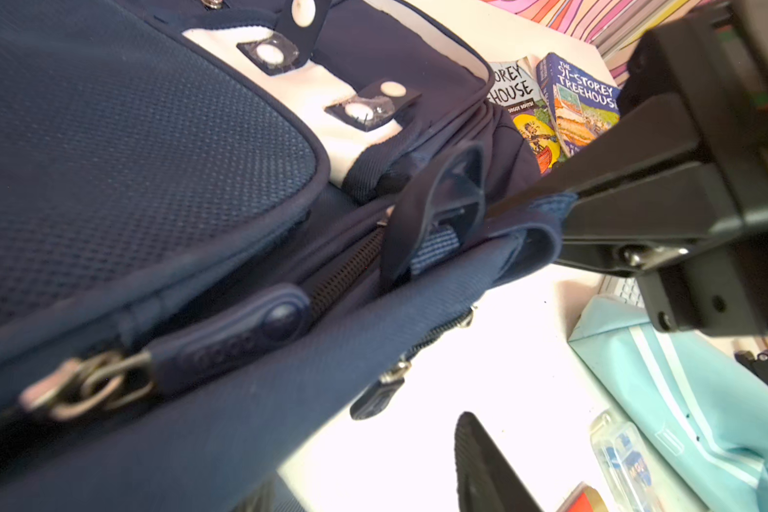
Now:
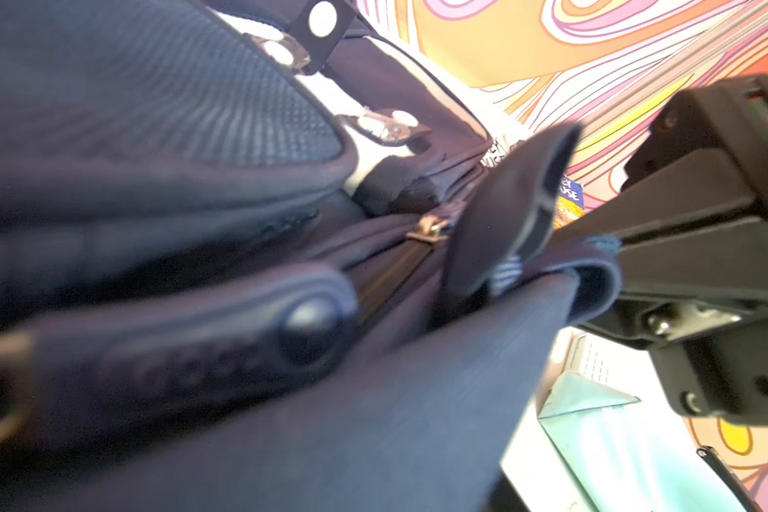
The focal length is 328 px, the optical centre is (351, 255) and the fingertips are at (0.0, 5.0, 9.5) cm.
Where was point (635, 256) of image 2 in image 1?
[590, 207]
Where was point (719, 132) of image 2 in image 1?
[676, 74]
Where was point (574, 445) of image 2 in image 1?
[604, 362]
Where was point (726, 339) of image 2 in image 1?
[693, 265]
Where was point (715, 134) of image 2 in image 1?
[672, 77]
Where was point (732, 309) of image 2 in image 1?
[677, 244]
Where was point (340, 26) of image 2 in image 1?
[320, 12]
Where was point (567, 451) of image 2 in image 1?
[597, 368]
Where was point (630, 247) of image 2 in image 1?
[585, 199]
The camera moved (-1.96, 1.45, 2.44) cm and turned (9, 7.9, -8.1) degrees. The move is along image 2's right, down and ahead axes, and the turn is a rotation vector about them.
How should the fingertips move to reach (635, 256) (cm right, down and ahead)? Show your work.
In image 1: (590, 207)
Lens distortion: small
Without the rotation = (590, 207) rotated by (-9, -7.9, 8.1) degrees = (527, 289)
Shift in x = 527 - 635 = -108 px
Pixels from centre = 527 - 351 = 176 px
Depth = (focal length * move right - pixels from centre * move ahead) / shift = (328 * (-1.96) - 176 * 2.44) / (-108) = (-642.88 - 429.44) / (-108) = -1072.32 / (-108) = 9.9 cm
Right of the camera = (x - centre x) * depth / focal length = (635 - 351) * 9.9 / 328 = 8.6 cm
Down from the camera = (y - centre y) * depth / focal length = (256 - 255) * 9.9 / 328 = 0.0 cm
From the fingertips = (right, down, depth) - fingertips = (8.6, 0.0, 9.9) - (0.0, 5.0, 9.5) = (8.6, -5.0, 0.4) cm
Is that point where the fingertips would close? no
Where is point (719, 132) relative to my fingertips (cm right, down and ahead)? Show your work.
In image 1: (676, 74)
Lens distortion: small
Without the rotation = (676, 74) rotated by (-9, -7.9, 8.1) degrees = (597, 188)
Shift in x = 597 - 719 = -122 px
Pixels from centre = 597 - 351 = 246 px
Depth = (focal length * move right - pixels from centre * move ahead) / shift = (328 * (-1.96) - 246 * 2.44) / (-122) = (-642.88 - 600.24) / (-122) = -1243.12 / (-122) = 10.2 cm
Right of the camera ≈ 11.5 cm
Down from the camera ≈ -3.6 cm
From the fingertips = (right, down, depth) - fingertips = (11.5, -3.6, 10.2) - (0.0, 5.0, 9.5) = (11.5, -8.6, 0.7) cm
Is that point where the fingertips would close? no
